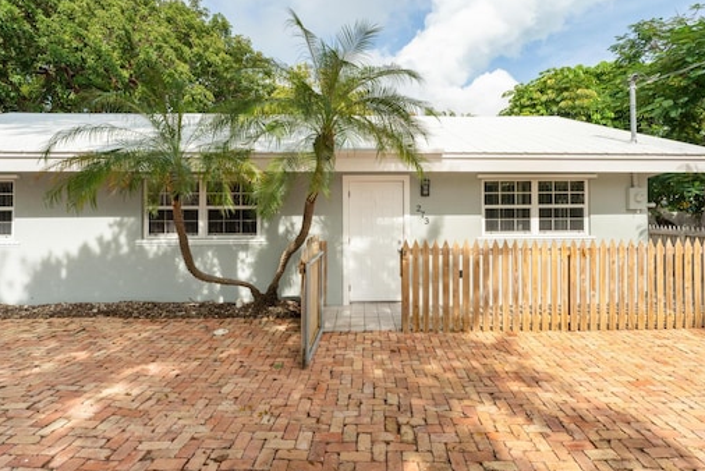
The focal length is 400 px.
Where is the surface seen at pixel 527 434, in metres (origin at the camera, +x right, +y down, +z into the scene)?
(1.52, 1.72, 3.43)

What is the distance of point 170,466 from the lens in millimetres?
3187

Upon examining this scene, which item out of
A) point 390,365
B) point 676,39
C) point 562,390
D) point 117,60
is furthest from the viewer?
point 117,60

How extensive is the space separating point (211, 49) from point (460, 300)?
20.4 m

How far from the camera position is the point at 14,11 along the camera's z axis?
54.5ft

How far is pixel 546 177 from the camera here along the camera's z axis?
7.93 meters

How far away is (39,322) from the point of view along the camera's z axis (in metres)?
7.37

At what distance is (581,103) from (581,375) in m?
19.6

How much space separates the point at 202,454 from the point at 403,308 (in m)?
3.70

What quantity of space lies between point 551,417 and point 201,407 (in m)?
3.39

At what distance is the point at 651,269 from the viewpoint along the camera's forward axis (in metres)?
6.25

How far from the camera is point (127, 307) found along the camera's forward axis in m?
8.00

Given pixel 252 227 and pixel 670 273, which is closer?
pixel 670 273

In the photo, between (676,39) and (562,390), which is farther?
(676,39)

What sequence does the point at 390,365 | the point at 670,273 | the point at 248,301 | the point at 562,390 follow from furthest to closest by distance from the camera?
the point at 248,301
the point at 670,273
the point at 390,365
the point at 562,390

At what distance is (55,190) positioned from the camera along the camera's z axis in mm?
7264

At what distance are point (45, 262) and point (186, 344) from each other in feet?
14.3

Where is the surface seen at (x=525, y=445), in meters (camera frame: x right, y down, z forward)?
(1.44, 1.72, 3.27)

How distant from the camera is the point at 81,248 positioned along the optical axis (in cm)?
825

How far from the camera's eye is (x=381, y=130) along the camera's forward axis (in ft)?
19.3

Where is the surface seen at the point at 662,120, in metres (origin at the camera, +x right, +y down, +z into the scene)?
(10.55, -3.91, 12.80)

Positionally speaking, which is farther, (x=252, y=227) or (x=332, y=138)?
(x=252, y=227)

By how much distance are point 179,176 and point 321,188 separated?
84.8 inches
